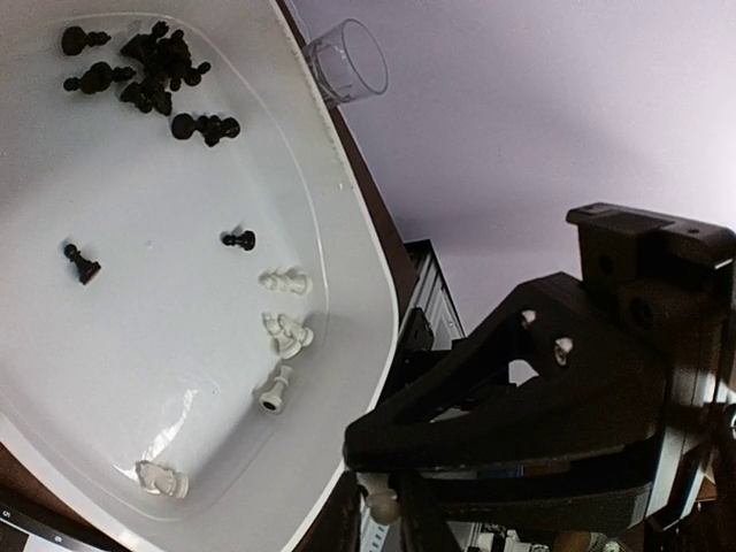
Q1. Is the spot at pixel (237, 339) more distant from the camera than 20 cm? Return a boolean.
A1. true

